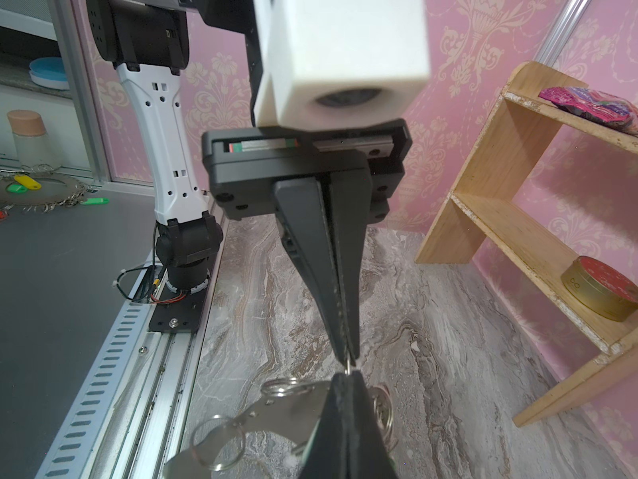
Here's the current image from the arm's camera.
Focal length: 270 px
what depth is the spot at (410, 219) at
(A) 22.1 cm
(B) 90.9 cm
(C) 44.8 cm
(B)
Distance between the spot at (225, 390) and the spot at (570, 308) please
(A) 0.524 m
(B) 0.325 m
(A)
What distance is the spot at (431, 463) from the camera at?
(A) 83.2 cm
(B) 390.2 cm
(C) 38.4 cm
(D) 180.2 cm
(C)
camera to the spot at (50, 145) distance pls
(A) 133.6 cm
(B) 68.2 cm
(B)
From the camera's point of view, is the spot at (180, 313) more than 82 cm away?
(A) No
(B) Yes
(A)
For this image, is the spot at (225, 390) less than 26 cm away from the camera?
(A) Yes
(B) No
(B)
